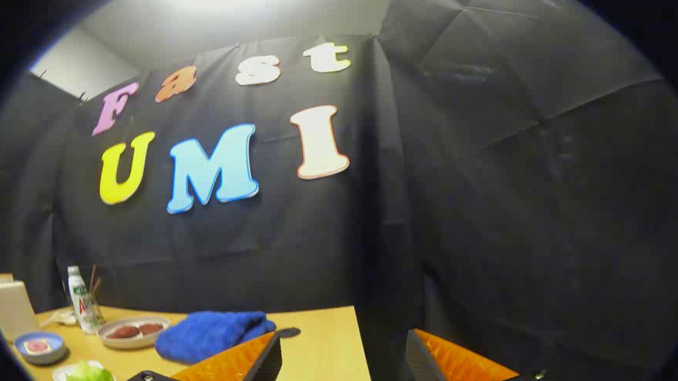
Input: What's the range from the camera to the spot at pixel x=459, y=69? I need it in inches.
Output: Depth: 18.7 in.
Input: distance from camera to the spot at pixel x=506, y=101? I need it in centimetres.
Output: Somewhere near 45.8 cm.
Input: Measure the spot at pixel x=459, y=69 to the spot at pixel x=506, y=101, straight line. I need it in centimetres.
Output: Looks like 14.0 cm.
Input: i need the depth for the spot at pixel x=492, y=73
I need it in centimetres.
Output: That's 43.7 cm.
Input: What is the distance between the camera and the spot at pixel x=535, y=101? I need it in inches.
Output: It's 16.1 in away.
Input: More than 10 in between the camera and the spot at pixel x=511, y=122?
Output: Yep.
